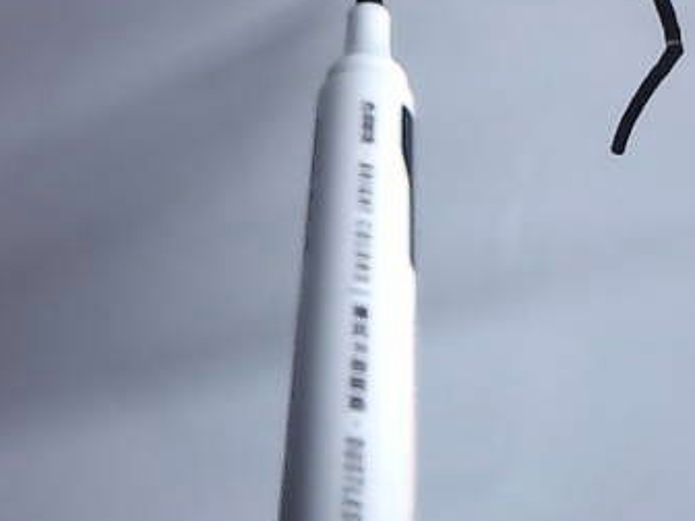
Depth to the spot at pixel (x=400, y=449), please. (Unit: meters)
0.105 meters
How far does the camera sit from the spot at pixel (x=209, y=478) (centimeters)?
37.5 centimeters
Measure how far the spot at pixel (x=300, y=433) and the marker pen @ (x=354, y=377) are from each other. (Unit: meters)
0.009 meters
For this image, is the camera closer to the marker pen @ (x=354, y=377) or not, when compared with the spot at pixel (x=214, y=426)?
yes
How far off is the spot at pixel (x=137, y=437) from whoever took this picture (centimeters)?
37.5 centimeters
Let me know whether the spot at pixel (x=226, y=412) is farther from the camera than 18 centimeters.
yes
